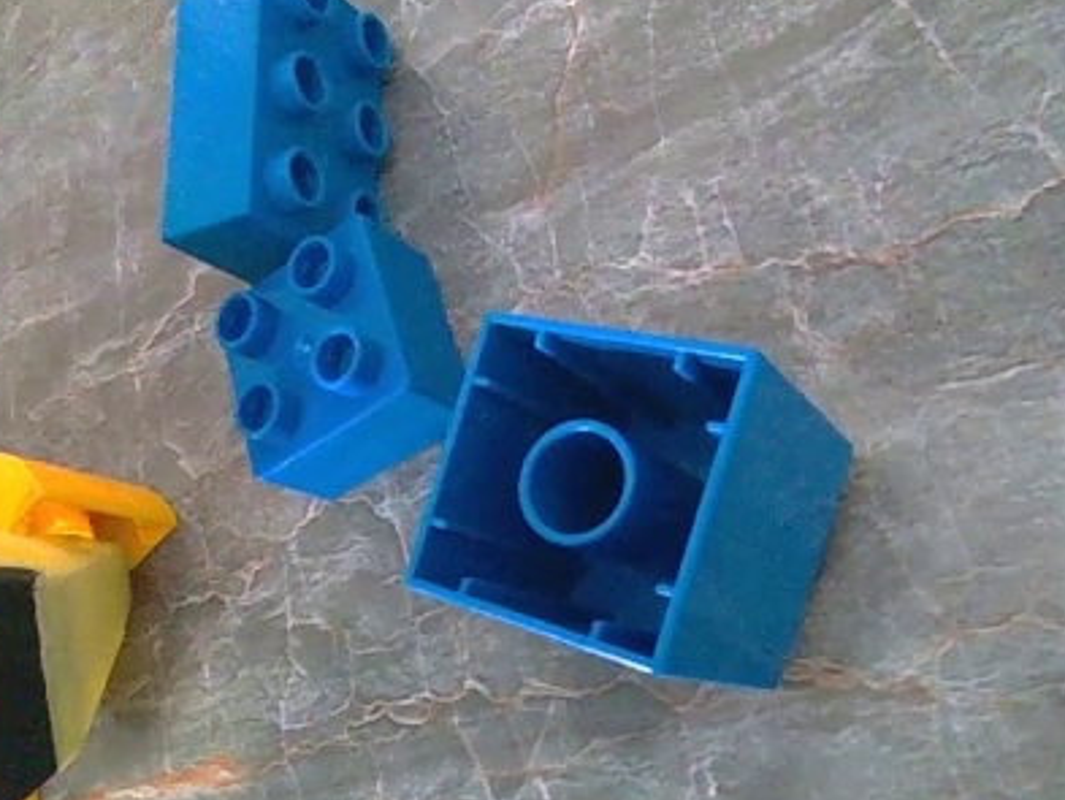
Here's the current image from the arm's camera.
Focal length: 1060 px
1. Does a 0.05 meters opening suffice to grasp the blue lego seen at (638, 486) across its width?
1: Yes 2: No
1
2. How far away does the blue lego seen at (638, 486) sit from the point where this was shot?
1: 0.105 meters 2: 0.055 meters 3: 0.200 meters
1
3. how long is the blue lego seen at (638, 486)
1: 0.046 meters 2: 0.067 meters
1
